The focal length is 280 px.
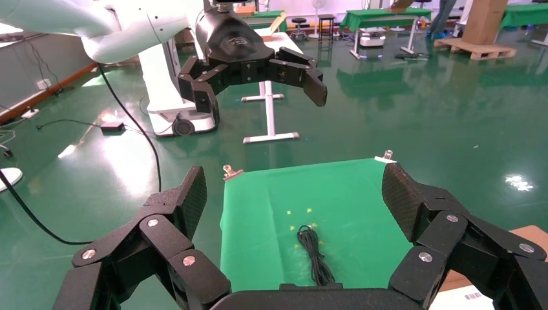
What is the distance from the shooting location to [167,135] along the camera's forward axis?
1.256 metres

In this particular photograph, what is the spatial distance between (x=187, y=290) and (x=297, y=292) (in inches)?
1.18

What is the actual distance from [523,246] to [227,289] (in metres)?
0.092

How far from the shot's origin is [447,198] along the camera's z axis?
0.375 feet

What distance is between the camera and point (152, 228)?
97 millimetres

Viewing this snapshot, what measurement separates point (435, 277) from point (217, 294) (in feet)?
0.186

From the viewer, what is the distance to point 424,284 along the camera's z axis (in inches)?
2.78

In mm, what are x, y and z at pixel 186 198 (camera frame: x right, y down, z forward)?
(-38, 17, 119)

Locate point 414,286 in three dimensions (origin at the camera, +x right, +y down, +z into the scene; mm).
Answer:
(35, 32, 70)

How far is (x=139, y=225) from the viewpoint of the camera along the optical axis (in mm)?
102

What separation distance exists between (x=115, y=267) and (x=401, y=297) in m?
0.083

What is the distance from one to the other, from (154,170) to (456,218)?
102.9 centimetres

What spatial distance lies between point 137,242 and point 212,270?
37mm

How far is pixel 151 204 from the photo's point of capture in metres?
0.114

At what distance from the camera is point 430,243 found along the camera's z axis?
0.283 ft

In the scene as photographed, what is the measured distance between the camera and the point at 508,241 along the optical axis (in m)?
0.090

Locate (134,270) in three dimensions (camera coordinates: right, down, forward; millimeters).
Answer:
(-48, 38, 95)

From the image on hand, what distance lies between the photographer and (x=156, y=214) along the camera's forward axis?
0.106 meters
